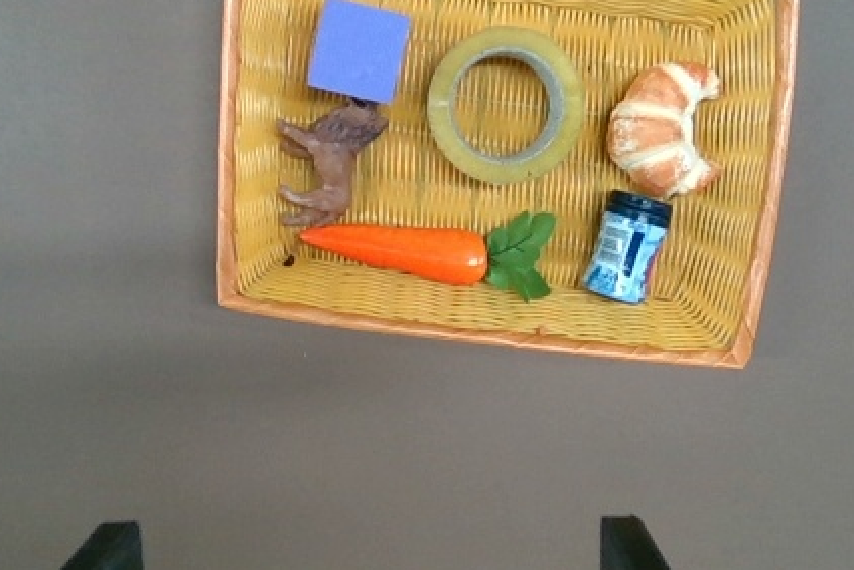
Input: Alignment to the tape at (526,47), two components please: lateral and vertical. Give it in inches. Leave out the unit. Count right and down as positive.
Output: [3.4, -6.1]
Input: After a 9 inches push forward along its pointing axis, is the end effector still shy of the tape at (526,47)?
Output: Yes
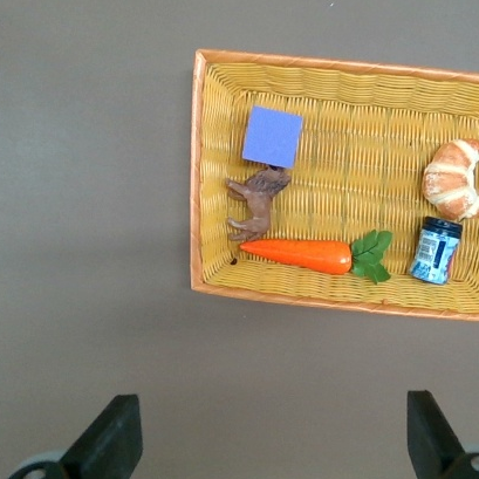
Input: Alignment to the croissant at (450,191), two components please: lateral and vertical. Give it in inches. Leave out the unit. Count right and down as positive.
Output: [7.4, -2.6]
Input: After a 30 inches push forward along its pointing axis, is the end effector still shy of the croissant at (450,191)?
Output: No
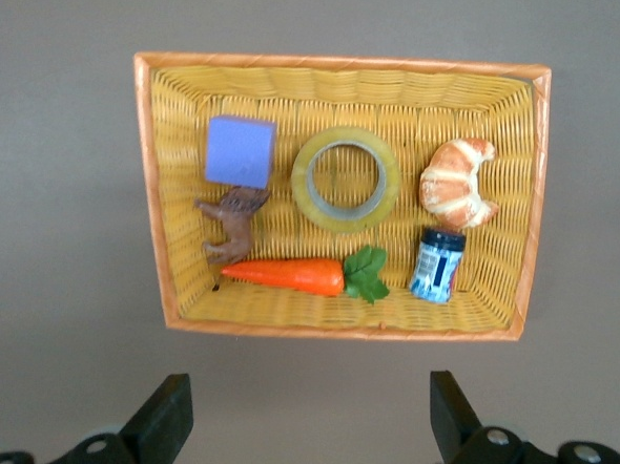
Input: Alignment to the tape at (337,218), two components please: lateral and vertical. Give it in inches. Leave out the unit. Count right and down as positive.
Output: [0.5, -1.6]
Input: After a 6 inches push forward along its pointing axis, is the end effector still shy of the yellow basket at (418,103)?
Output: Yes
